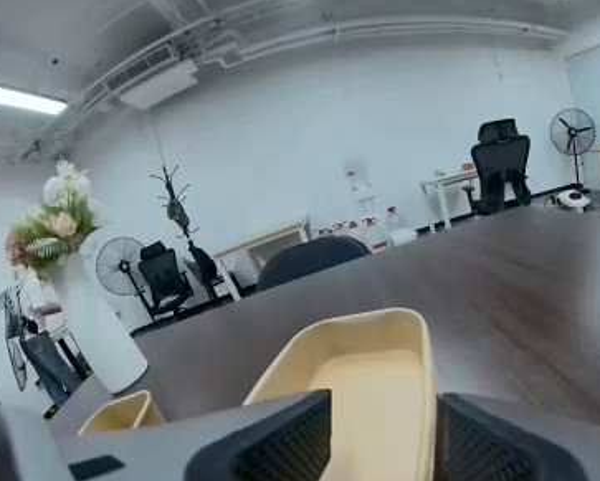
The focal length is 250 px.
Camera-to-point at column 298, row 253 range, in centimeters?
85.7 centimeters
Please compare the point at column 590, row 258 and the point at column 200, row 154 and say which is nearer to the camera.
the point at column 590, row 258
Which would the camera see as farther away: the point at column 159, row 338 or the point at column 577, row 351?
the point at column 159, row 338
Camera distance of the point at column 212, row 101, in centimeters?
316.0 centimeters
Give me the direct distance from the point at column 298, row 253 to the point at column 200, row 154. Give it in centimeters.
296.8 centimeters
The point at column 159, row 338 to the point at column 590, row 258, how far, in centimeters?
83.0 centimeters
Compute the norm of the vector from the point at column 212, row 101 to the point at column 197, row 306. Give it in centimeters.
261.5 centimeters
